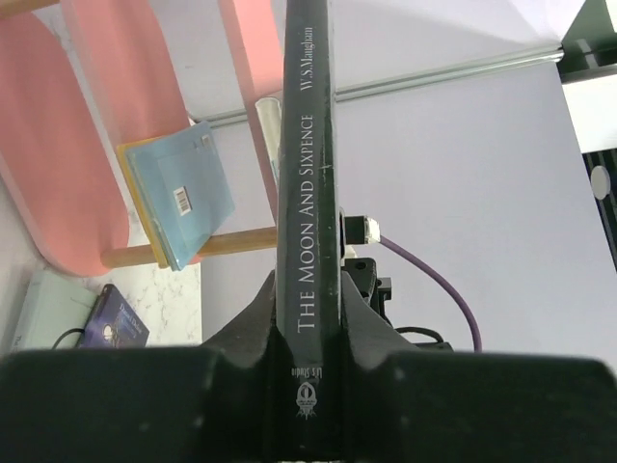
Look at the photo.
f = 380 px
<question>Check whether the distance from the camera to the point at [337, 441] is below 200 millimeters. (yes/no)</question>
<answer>Yes</answer>
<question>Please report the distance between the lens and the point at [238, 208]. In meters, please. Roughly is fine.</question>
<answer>Depth: 1.00 meters.</answer>
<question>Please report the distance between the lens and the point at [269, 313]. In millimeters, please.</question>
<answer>Approximately 103 millimeters.</answer>
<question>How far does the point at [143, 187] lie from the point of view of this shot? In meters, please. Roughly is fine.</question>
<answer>The camera is 0.41 meters from the point at [143, 187].</answer>
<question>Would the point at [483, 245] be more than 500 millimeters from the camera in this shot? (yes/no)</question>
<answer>Yes</answer>
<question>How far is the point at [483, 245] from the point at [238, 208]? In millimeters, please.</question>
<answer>Approximately 611 millimeters.</answer>
